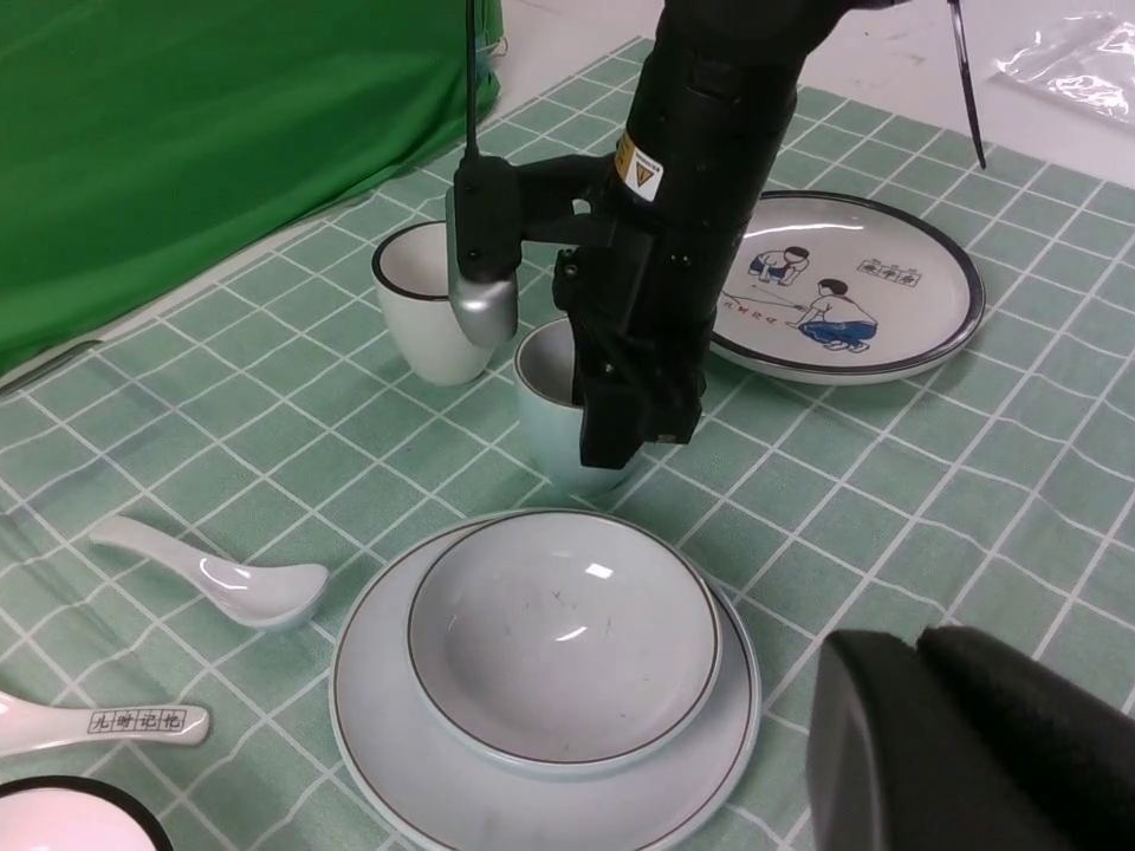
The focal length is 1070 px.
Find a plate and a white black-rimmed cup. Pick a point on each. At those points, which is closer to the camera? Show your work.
Plate: pixel (389, 755), depth ≈ 44.0 cm
White black-rimmed cup: pixel (426, 307), depth ≈ 55.7 cm
Depths: 44.0 < 55.7
Closer: plate
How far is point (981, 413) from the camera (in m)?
0.591
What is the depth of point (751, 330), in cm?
63.8
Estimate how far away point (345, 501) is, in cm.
56.0
